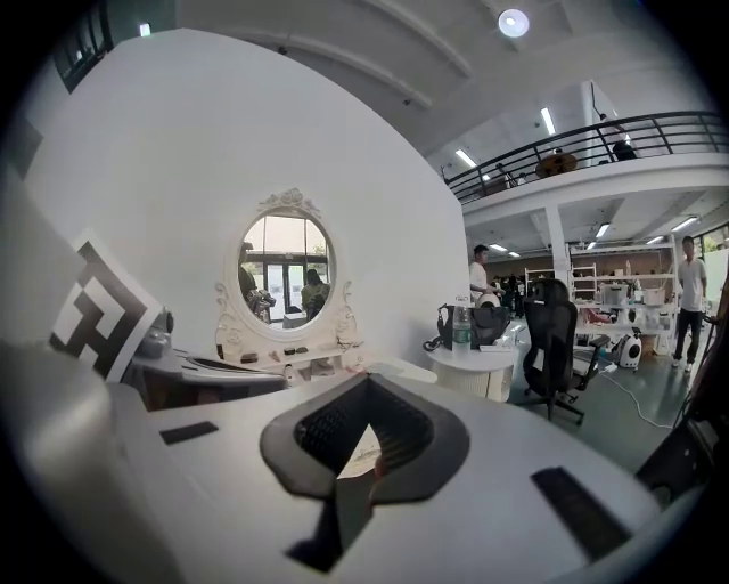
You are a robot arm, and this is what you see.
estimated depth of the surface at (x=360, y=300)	92.1 centimetres.
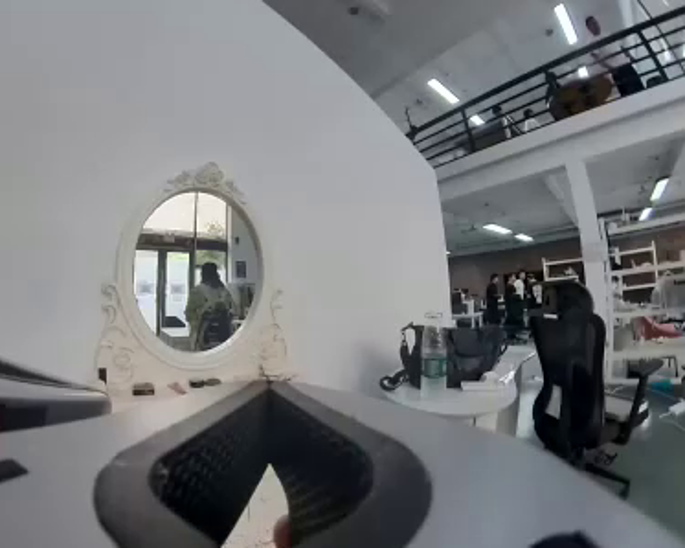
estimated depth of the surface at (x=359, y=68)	414.9 centimetres.
